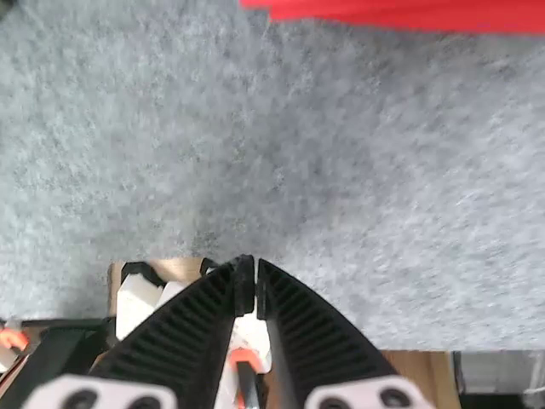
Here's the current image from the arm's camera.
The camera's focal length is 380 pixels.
[INFO] the point at (x=493, y=267) distance from viewpoint: 200 mm
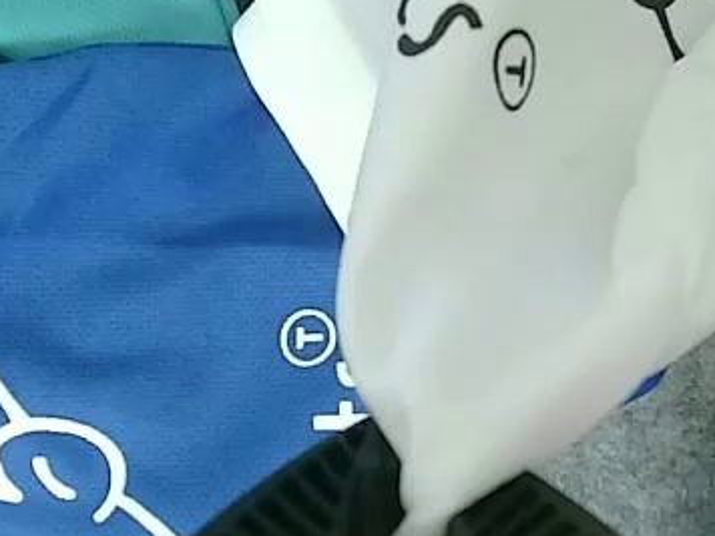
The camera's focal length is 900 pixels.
[INFO] the point at (x=324, y=231) distance from viewpoint: 200 mm
